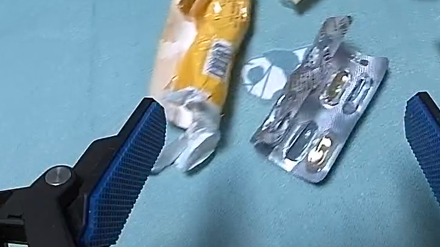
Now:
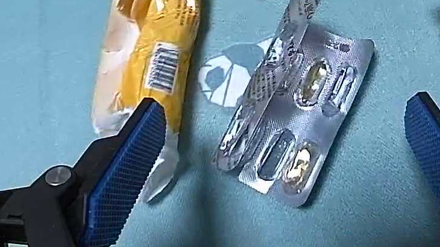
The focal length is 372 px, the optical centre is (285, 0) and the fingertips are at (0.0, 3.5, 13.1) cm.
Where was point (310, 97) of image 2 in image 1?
[333, 98]
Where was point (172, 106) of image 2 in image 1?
[221, 92]
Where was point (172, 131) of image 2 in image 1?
[219, 114]
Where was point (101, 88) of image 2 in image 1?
[159, 70]
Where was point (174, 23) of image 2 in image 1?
[229, 25]
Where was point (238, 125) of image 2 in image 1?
[278, 111]
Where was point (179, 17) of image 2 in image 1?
[233, 21]
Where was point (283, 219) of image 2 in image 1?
[303, 194]
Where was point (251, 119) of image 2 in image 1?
[292, 106]
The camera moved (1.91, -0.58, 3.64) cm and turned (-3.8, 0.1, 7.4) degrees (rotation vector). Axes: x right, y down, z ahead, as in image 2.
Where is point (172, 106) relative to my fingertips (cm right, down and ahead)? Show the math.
In image 1: (221, 92)
Lens distortion: too large to triangulate
Depth by eye ≈ 13.4 cm
Right of the camera ≈ -4.3 cm
Down from the camera ≈ 4.1 cm
From the fingertips = (right, down, depth) − fingertips = (-4.3, 4.1, 13.4) − (0.0, 3.5, 13.1) = (-4.3, 0.6, 0.3) cm
Is that point where the fingertips would close? maybe
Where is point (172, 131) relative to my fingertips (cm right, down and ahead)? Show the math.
In image 1: (219, 114)
Lens distortion: too large to triangulate
Depth by eye ≈ 13.3 cm
Right of the camera ≈ -4.4 cm
Down from the camera ≈ 5.1 cm
From the fingertips = (right, down, depth) − fingertips = (-4.4, 5.1, 13.3) − (0.0, 3.5, 13.1) = (-4.4, 1.6, 0.2) cm
Is that point where the fingertips would close? maybe
